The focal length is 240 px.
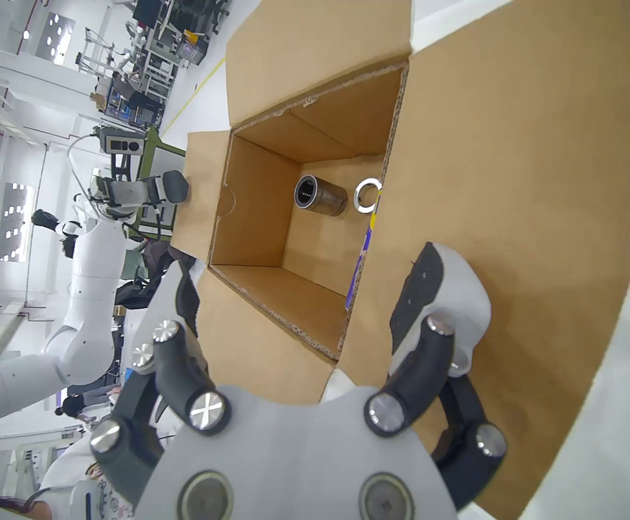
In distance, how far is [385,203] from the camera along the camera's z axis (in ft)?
0.55

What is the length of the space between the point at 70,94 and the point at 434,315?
7138 millimetres

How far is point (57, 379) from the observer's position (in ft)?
1.35

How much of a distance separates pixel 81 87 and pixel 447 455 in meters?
7.15

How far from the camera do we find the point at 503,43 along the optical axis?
11.3cm

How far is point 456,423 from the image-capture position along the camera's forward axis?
67 mm

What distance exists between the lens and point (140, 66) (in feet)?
13.99

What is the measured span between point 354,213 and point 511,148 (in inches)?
9.89

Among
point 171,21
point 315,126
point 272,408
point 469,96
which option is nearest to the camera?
point 272,408

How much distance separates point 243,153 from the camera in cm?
41.1

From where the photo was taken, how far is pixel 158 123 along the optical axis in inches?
193.12

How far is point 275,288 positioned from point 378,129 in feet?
0.80

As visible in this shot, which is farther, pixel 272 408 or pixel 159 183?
pixel 159 183

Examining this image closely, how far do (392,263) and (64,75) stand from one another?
23.570 feet

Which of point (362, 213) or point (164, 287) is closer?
point (164, 287)

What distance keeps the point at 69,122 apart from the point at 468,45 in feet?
23.41

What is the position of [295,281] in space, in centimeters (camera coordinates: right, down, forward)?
(-2.0, 5.6, 39.2)

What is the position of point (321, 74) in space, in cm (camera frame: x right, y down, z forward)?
(1.3, -16.3, 21.4)

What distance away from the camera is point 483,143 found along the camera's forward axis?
122 mm

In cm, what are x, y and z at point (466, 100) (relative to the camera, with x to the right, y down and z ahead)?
(9.3, -8.6, 12.9)

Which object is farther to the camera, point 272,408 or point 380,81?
point 380,81

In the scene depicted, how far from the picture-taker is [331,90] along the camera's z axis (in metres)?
0.21

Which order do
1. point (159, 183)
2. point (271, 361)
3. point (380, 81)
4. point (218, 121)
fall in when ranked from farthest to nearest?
point (218, 121), point (159, 183), point (271, 361), point (380, 81)
